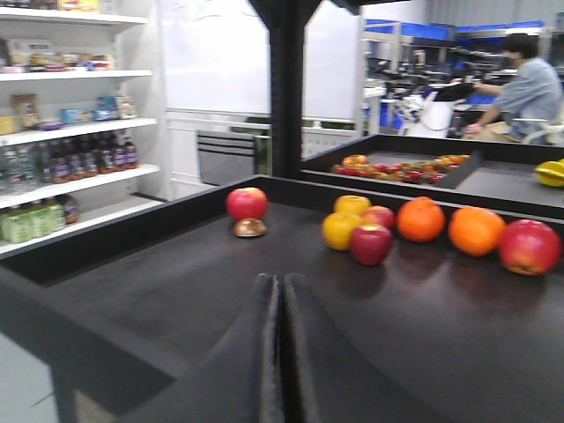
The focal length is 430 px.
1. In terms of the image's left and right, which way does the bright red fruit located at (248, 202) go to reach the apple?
right
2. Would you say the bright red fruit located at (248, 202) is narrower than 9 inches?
yes
